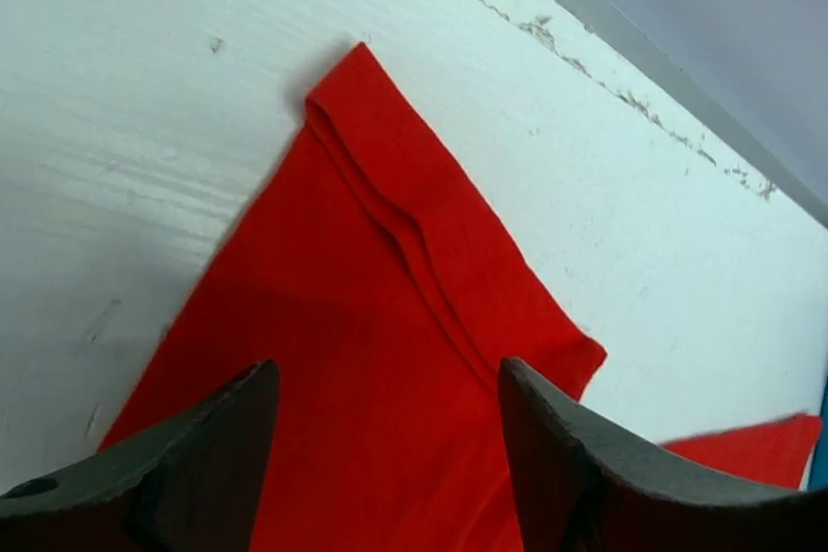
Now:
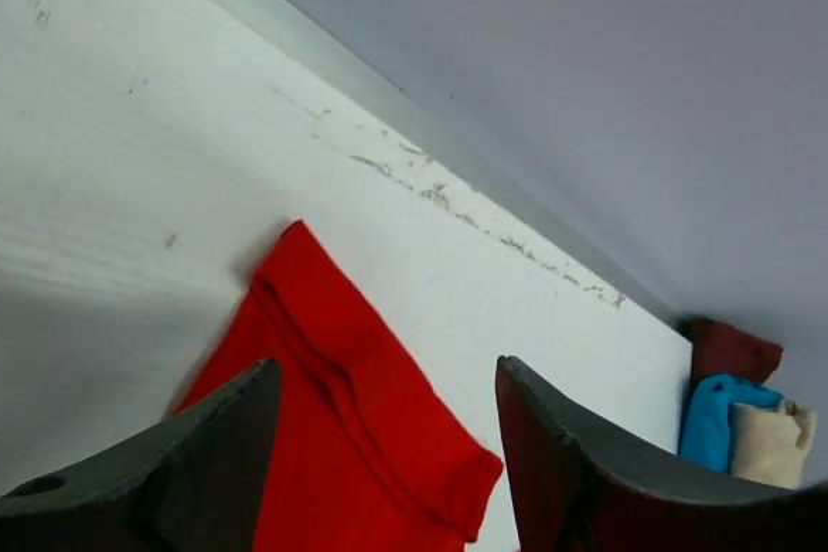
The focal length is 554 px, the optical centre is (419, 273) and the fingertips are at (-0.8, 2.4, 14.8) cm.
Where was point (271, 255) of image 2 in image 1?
[329, 79]
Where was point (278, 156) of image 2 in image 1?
out of view
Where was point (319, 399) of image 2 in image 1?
[388, 255]
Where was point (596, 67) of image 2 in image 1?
out of view
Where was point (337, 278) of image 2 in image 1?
[410, 115]
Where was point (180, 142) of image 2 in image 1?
out of view
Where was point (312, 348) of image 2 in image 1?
[378, 196]
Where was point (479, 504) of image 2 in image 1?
[575, 389]
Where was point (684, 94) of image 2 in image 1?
out of view
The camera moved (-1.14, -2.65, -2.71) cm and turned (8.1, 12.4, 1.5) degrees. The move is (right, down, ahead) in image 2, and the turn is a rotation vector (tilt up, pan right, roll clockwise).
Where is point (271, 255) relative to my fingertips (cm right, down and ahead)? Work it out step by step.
In image 1: (329, 79)
Lens distortion: small
Without the rotation = (329, 79) rotated by (-8.1, -12.4, -1.5) degrees = (201, 159)
Parallax in y = 159 - 255 = -96 px
Pixels from centre = 159 - 273 = -114 px
Depth = (focal length * move down - pixels from centre * move ahead) / parallax = (554 * (-2.65) - (-114) * (-2.71)) / (-96) = (-1468.1 - 308.94) / (-96) = -1777.04 / (-96) = 18.5 cm
Right of the camera = (x - centre x) * depth / focal length = (271 - 419) * 18.5 / 554 = -4.9 cm
Down from the camera = (y - centre y) * depth / focal length = (255 - 273) * 18.5 / 554 = -0.6 cm
From the fingertips = (right, down, depth) - fingertips = (-4.9, -0.6, 18.5) - (-0.8, 2.4, 14.8) = (-4.1, -3.0, 3.7) cm
If I closed now, would that point be between the fingertips? no
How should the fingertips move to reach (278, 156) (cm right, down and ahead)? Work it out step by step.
In image 1: out of view, so can't triangulate
Depth by eye ~ 18.4 cm
Right of the camera = (x - centre x) * depth / focal length = (278 - 419) * 18.4 / 554 = -4.7 cm
Down from the camera = (y - centre y) * depth / focal length = (156 - 273) * 18.4 / 554 = -3.9 cm
From the fingertips = (right, down, depth) - fingertips = (-4.7, -3.9, 18.4) - (-0.8, 2.4, 14.8) = (-3.9, -6.3, 3.6) cm
If I closed now, would that point be between the fingertips? no
